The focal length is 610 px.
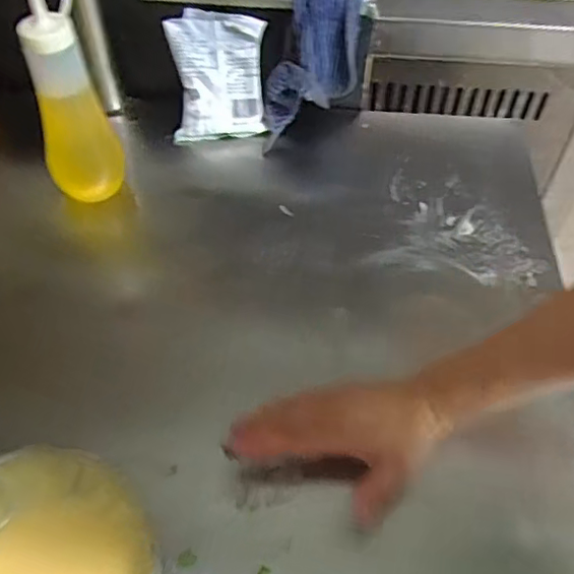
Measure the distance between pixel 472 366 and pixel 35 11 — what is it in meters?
0.474

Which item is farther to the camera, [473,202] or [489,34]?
[489,34]

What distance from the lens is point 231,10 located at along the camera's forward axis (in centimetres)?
68.0

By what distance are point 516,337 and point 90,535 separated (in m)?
0.340

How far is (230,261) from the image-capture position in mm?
645

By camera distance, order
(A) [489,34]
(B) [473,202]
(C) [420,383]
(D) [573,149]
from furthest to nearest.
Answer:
(D) [573,149] > (A) [489,34] > (B) [473,202] > (C) [420,383]

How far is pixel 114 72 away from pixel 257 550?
1.934 ft

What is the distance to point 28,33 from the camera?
531 mm

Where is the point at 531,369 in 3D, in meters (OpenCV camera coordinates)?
(0.179, 0.060, 0.451)

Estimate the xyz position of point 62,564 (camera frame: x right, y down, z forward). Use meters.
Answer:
(-0.155, 0.192, 0.430)

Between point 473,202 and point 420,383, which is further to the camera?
point 473,202

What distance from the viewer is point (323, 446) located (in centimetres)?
46.9

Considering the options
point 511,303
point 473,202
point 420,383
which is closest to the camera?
point 420,383

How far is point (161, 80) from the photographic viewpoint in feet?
2.509

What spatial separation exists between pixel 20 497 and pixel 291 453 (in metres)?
0.196

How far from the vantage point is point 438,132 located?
32.63 inches

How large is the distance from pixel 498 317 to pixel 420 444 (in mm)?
210

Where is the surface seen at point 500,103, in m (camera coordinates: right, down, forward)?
(0.304, -0.262, 0.864)

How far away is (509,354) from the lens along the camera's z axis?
1.509ft

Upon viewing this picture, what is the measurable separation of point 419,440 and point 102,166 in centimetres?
43.7

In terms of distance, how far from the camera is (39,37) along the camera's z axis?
20.90 inches

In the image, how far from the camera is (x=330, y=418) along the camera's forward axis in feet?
1.590

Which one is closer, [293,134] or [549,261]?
[549,261]
